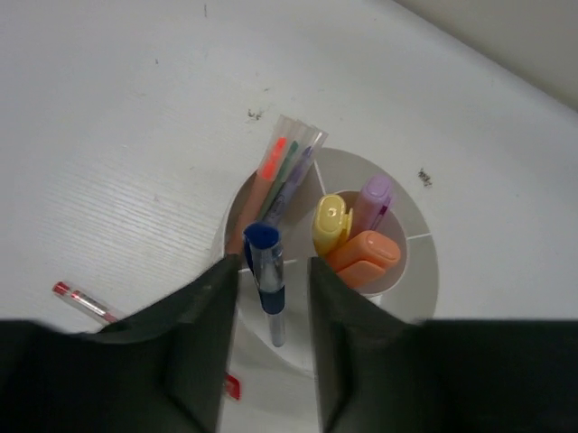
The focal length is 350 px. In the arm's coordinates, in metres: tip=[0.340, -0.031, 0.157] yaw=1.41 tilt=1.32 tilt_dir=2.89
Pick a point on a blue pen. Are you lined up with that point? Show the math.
Blue pen: pixel (264, 248)
Spot straight below the gripper: (272, 262)
Gap right in the picture ≈ -0.008 m
Gap up in the picture ≈ 0.001 m
Picture right, in the arm's axes = (cos(yaw), sin(yaw)) = (cos(1.41), sin(1.41)) = (0.160, 0.987)
Picture up, in the arm's axes = (-sin(yaw), cos(yaw)) = (-0.987, 0.160)
Move = gap right · picture right + gap up · picture up = -0.008 · (0.160, 0.987) + 0.001 · (-0.987, 0.160) = (-0.002, -0.008) m
Goal = tip + move = (0.340, -0.031) + (-0.002, -0.008) = (0.338, -0.039) m
Length of the move = √((-0.002)² + (-0.008)²) = 0.008 m
Lined up (within 0.02 m)? 0.008 < 0.02, so yes
